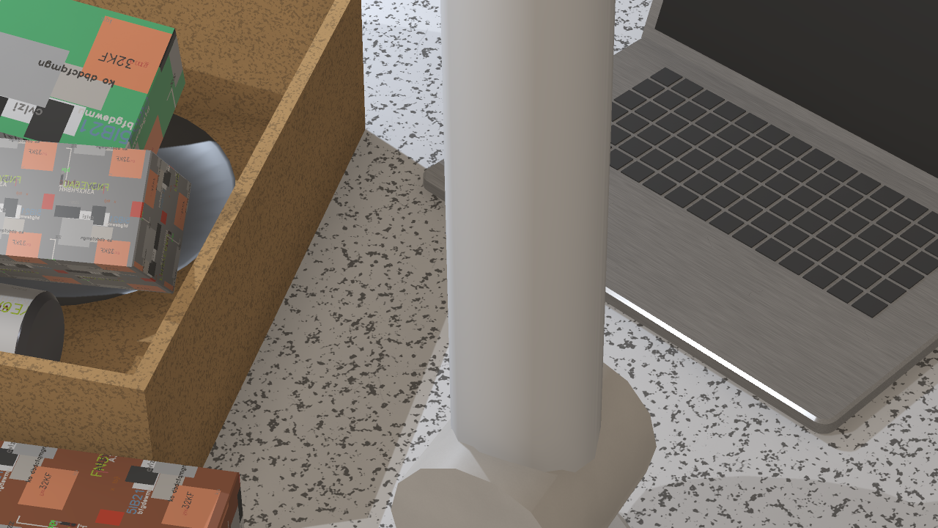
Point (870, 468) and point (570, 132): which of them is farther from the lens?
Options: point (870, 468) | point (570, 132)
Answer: point (870, 468)
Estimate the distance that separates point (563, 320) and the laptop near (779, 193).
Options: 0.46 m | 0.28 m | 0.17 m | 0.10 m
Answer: 0.46 m
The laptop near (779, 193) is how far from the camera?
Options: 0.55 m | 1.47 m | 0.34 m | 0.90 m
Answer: 1.47 m
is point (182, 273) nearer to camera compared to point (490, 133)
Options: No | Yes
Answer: No
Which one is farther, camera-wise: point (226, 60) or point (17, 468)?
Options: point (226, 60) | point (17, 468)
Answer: point (226, 60)
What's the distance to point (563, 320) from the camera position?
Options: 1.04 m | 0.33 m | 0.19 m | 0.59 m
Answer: 1.04 m
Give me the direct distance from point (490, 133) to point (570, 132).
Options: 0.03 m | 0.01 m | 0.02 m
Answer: 0.03 m
